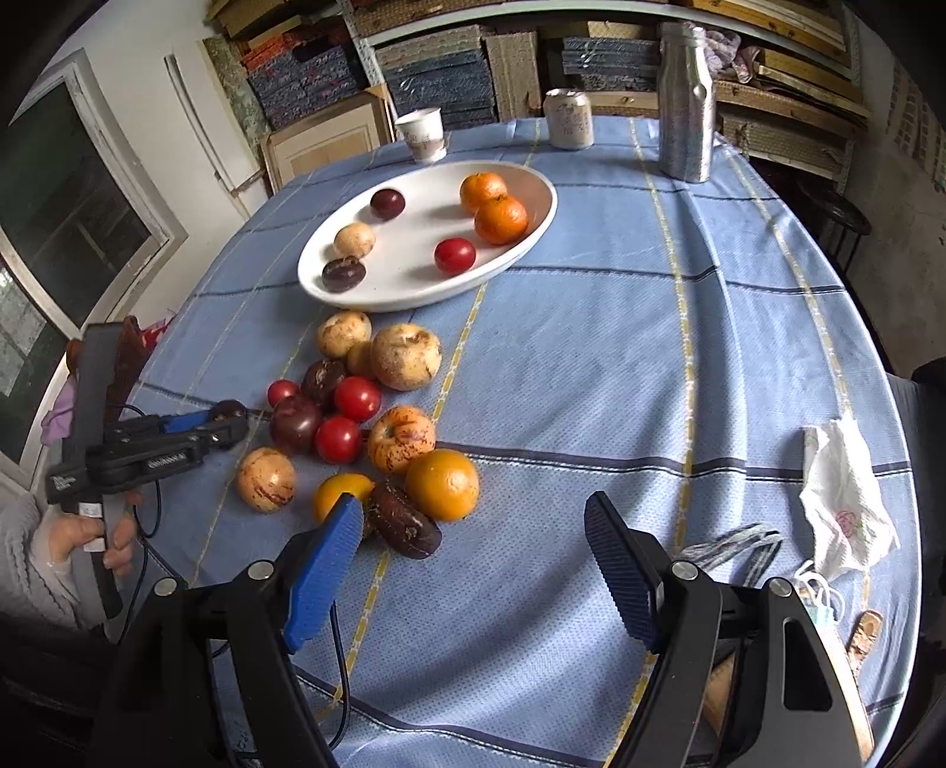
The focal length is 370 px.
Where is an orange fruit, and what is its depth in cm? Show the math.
Pixel: (441, 481)
Edge pixels: (427, 453), (460, 518)
Size in pixels = √((460 - 427)² + (518 - 453)²) = 73 px
Actual size ≈ 3.6 cm
Distance from the camera = focal length × actual size / size in pixels = 370 × 3.6 / 73 = 18.2 cm
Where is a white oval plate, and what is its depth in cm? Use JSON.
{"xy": [402, 278], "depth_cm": 30.2}
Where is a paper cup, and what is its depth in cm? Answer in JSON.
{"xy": [421, 129], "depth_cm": 43.1}
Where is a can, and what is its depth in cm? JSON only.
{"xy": [566, 107], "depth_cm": 35.7}
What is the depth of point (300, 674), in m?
0.152
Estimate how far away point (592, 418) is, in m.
0.204
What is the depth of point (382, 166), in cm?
52.8
